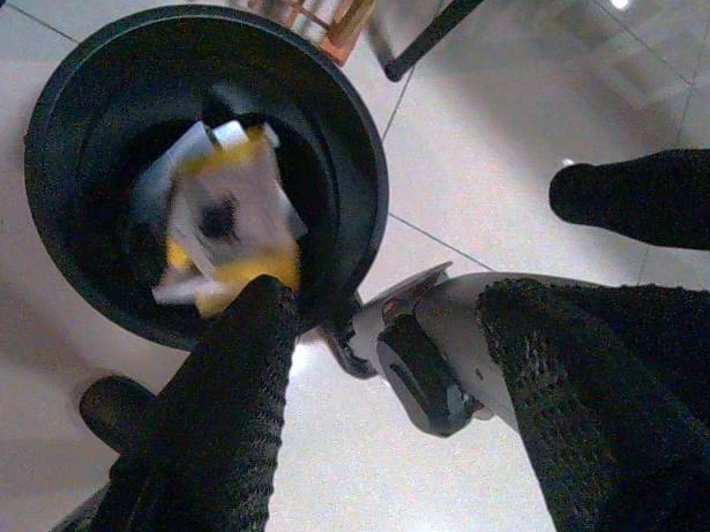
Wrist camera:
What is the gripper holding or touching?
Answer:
Nothing clearly visible between its fingers
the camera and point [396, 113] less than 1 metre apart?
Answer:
Yes.
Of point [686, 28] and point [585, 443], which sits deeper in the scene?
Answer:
Point [686, 28].
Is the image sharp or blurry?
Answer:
Blurry
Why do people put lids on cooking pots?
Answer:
A lid traps heat and steam so food cooks faster.
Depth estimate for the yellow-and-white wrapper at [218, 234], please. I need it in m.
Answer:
0.406 metres.
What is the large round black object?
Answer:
It is an open bin, seen from above.
